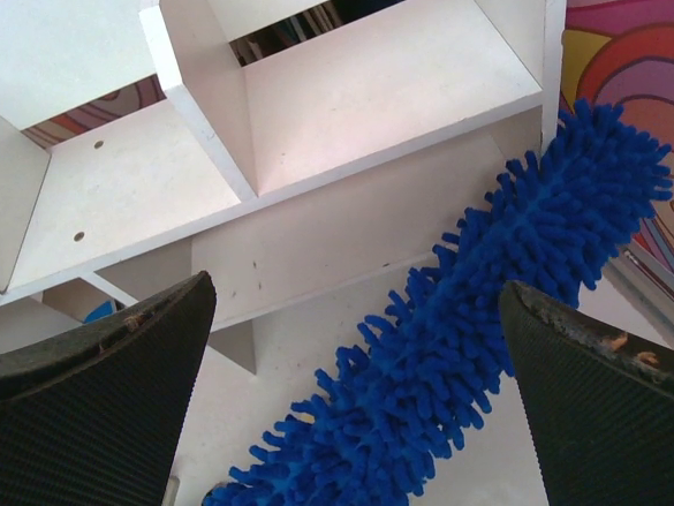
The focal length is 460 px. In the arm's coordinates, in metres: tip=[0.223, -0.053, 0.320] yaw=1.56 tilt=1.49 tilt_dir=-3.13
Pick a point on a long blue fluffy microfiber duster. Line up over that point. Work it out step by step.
Long blue fluffy microfiber duster: pixel (394, 413)
Spot straight below the gripper: (432, 404)
Offset right in the image ~ -0.022 m
Offset up in the image ~ -0.004 m
Image right, in the arm's axes = (cos(yaw), sin(yaw)) = (cos(1.56), sin(1.56)) = (0.011, 1.000)
Image up, in the arm's axes = (-sin(yaw), cos(yaw)) = (-1.000, 0.011)
Move = offset right * image right + offset up * image up = -0.022 * (0.011, 1.000) + (-0.004) * (-1.000, 0.011) = (0.004, -0.022) m
Target = tip + move = (0.223, -0.053) + (0.004, -0.022) = (0.227, -0.075) m
Length of the move = sqrt(0.004**2 + (-0.022)**2) = 0.022 m
Lined up before the move (within 0.02 m)? 0.022 >= 0.02, so no
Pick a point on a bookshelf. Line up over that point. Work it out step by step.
Bookshelf: pixel (387, 120)
Spot straight below the gripper: (432, 404)
Offset right in the image ~ -0.002 m
Offset up in the image ~ 0.153 m
Image right, in the arm's axes = (cos(yaw), sin(yaw)) = (cos(1.56), sin(1.56)) = (0.011, 1.000)
Image up, in the arm's axes = (-sin(yaw), cos(yaw)) = (-1.000, 0.011)
Move = offset right * image right + offset up * image up = -0.002 * (0.011, 1.000) + 0.153 * (-1.000, 0.011) = (-0.153, 0.000) m
Target = tip + move = (0.223, -0.053) + (-0.153, 0.000) = (0.070, -0.053) m
Length of the move = sqrt((-0.153)**2 + 0.000**2) = 0.153 m
Lined up before the move (within 0.02 m)? 0.153 >= 0.02, so no
